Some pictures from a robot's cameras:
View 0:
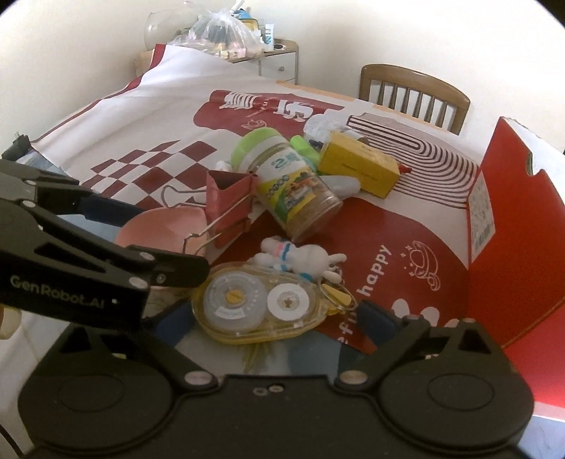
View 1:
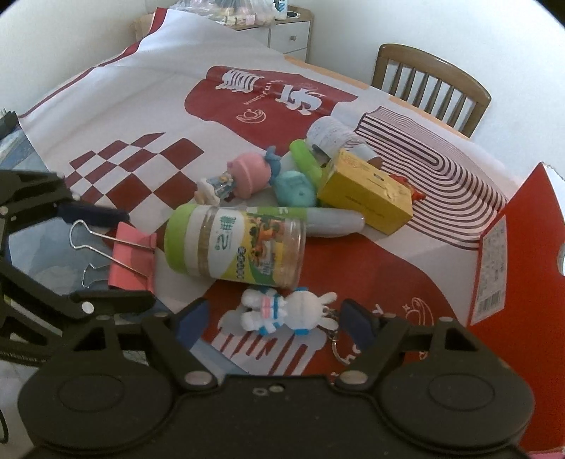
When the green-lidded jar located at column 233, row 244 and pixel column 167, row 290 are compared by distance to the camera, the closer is the green-lidded jar located at column 233, row 244.
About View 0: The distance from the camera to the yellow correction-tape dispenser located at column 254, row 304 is 14.6 centimetres.
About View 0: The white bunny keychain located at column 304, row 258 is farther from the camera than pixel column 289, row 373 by 3.4 centimetres.
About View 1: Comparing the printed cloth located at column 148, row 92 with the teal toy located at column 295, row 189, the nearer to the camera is the teal toy.
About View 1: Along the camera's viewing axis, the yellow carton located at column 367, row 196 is 17.6 centimetres out.
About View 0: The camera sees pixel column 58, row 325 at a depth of 14.0 centimetres.
